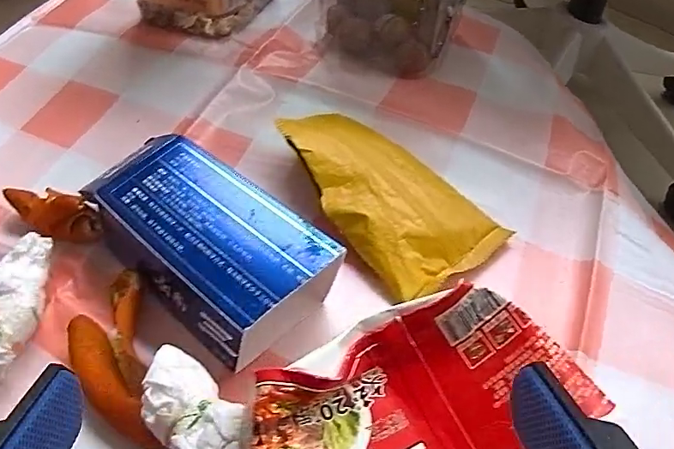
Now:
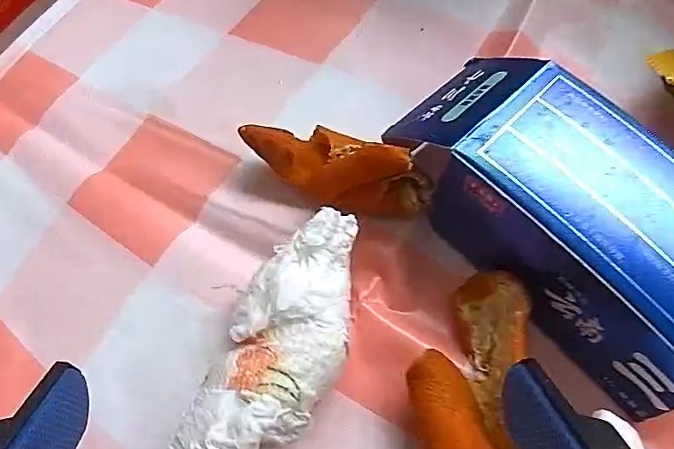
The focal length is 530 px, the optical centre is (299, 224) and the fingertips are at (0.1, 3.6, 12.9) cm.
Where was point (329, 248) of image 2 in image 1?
[29, 254]
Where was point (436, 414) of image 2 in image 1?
[77, 351]
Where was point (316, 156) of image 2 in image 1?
[41, 206]
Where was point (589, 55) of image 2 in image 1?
[255, 126]
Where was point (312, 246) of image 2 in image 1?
[19, 252]
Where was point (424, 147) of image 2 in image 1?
[90, 196]
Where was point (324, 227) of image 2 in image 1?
[27, 242]
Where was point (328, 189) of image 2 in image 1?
[43, 225]
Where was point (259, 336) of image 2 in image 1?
out of view
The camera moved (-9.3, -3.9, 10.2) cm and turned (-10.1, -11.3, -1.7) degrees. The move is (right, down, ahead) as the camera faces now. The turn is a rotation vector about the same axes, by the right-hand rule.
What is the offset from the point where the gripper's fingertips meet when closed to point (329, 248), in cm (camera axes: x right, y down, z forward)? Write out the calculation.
Same point in image 1: (29, 254)
Lens distortion: too large to triangulate
Depth ≈ 15.6 cm
Right of the camera = (x - centre x) × depth / focal length = (329 - 299) × 15.6 / 530 = 0.9 cm
Down from the camera = (y - centre y) × depth / focal length = (248 - 224) × 15.6 / 530 = 0.7 cm
From the fingertips = (right, down, depth) - fingertips = (0.9, 0.7, 15.6) - (0.1, 3.6, 12.9) = (0.8, -2.9, 2.7) cm
Between the fingers? no
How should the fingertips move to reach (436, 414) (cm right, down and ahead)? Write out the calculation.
Same point in image 1: (77, 351)
Lens distortion: too large to triangulate
Depth ≈ 13.8 cm
Right of the camera ≈ 3.8 cm
Down from the camera ≈ 5.3 cm
From the fingertips = (right, down, depth) - fingertips = (3.8, 5.3, 13.8) - (0.1, 3.6, 12.9) = (3.7, 1.7, 0.9) cm
Between the fingers? no
